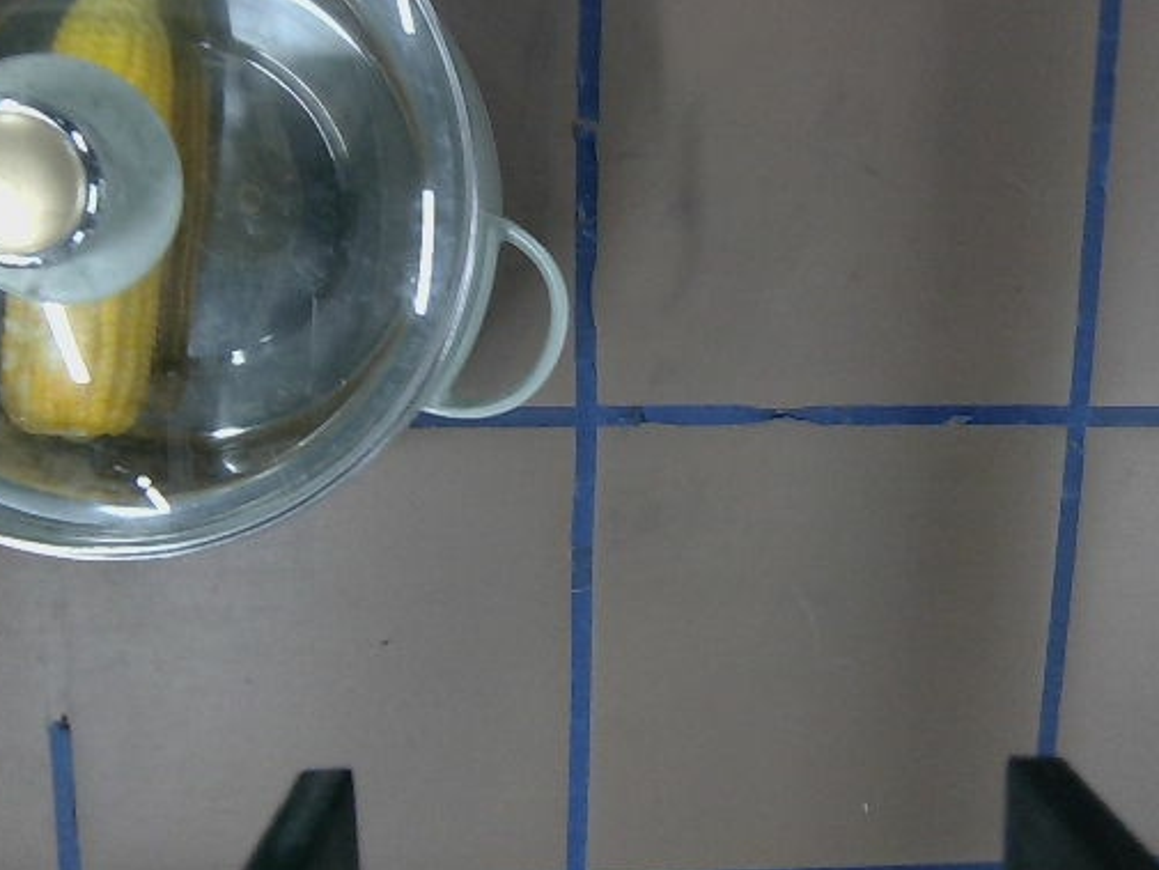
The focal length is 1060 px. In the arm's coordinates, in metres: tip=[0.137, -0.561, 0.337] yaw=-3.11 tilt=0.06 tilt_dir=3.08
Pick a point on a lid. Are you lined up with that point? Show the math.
Lid: pixel (168, 226)
Going straight down, the gripper lands at: (579, 453)
Offset right in the image ≈ -0.124 m
Offset up in the image ≈ 0.096 m
Image right, in the arm's axes = (cos(yaw), sin(yaw)) = (cos(-3.11), sin(-3.11)) = (-1.000, -0.032)
Image up, in the arm's axes = (-sin(yaw), cos(yaw)) = (0.032, -1.000)
Move = offset right × image right + offset up × image up = -0.124 × (-1.000, -0.032) + 0.096 × (0.032, -1.000) = (0.127, -0.092) m
Goal = tip + move = (0.137, -0.561) + (0.127, -0.092) = (0.264, -0.653) m
Distance to move = √(0.127² + (-0.092)²) = 0.157 m
Lined up (within 0.02 m)? 0.157 ≥ 0.02, so no
